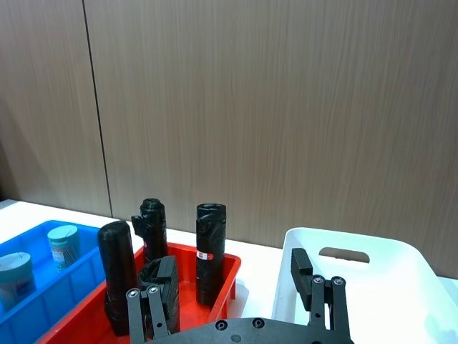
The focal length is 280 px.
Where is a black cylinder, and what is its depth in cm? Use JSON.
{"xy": [210, 222], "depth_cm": 41.4}
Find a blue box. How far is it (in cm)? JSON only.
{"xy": [59, 292], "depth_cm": 41.4}
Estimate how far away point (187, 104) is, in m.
0.585
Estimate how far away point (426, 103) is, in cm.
44.8
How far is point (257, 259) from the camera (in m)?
0.580
